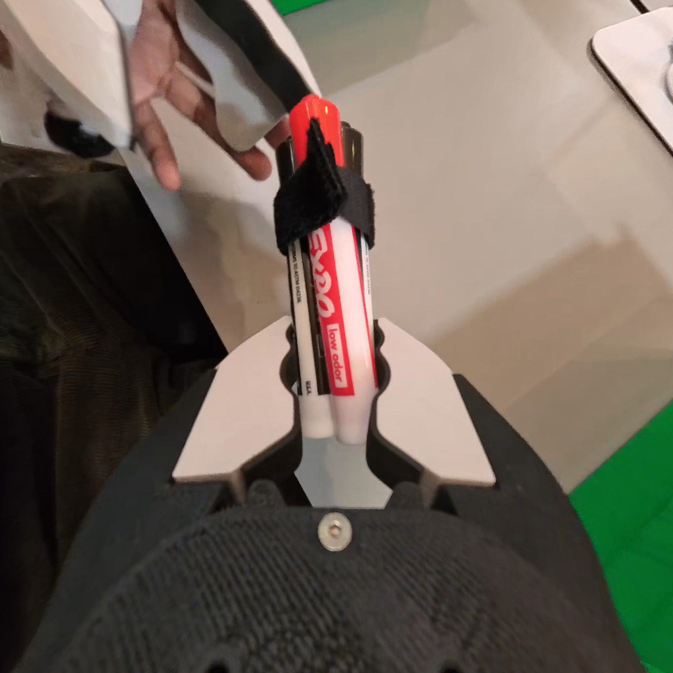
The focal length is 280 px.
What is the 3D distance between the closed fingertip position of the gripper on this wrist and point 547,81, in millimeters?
356

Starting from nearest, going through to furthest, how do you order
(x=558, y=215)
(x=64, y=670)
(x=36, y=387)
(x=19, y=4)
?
(x=64, y=670) → (x=19, y=4) → (x=36, y=387) → (x=558, y=215)

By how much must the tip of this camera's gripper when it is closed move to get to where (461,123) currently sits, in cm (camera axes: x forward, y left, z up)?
(11.1, -11.4, 18.7)

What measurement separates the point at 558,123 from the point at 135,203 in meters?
0.41

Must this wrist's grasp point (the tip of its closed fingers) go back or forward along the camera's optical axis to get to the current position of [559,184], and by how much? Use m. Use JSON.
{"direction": "forward", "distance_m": 0.113}

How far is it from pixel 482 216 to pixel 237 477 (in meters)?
0.27

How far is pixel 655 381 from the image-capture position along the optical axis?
22.9 cm

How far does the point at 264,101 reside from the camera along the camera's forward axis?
13.9 centimetres

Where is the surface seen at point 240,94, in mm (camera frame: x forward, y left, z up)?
(140, 47, 120)

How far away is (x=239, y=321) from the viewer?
0.19 meters

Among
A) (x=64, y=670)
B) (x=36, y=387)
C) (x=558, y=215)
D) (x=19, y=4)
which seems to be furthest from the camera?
(x=558, y=215)

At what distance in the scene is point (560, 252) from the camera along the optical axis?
0.797 feet

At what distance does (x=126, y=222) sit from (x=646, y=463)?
43.9 cm

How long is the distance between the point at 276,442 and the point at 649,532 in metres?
0.20

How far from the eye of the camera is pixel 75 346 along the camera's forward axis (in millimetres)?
209

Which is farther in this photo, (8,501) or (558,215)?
(558,215)

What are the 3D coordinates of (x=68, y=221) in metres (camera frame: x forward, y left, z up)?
(0.241, 0.228, 0.098)

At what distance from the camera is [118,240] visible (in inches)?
9.83

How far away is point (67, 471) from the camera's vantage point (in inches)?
7.51

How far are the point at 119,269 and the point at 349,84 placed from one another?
0.26 meters

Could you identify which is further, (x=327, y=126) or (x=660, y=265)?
(x=660, y=265)

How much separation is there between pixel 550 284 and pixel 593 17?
0.34m

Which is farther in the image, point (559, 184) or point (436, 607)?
point (559, 184)

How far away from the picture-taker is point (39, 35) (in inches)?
2.47

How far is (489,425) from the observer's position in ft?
0.25

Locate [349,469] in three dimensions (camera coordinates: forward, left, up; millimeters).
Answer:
(183, -9, -86)

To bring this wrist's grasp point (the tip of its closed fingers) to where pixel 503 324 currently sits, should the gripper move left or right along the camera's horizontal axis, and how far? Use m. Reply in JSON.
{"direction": "right", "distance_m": 0.130}
